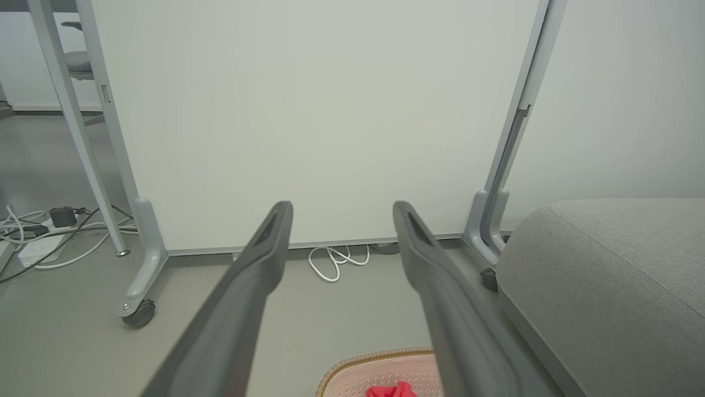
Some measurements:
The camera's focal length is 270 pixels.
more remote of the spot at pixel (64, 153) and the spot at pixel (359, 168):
The spot at pixel (64, 153).
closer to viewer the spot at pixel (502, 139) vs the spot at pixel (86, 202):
The spot at pixel (502, 139).
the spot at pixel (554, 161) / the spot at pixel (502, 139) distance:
9.1 inches.
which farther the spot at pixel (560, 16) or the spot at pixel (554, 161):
The spot at pixel (554, 161).
